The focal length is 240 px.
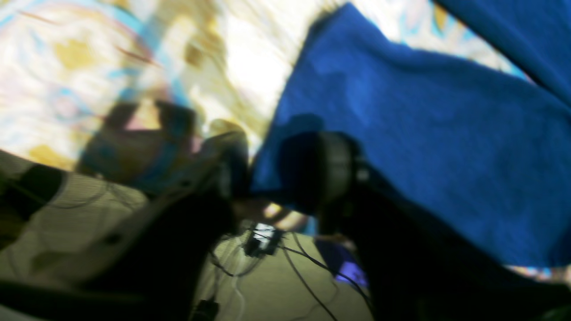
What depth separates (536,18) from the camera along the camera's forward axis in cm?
13.4
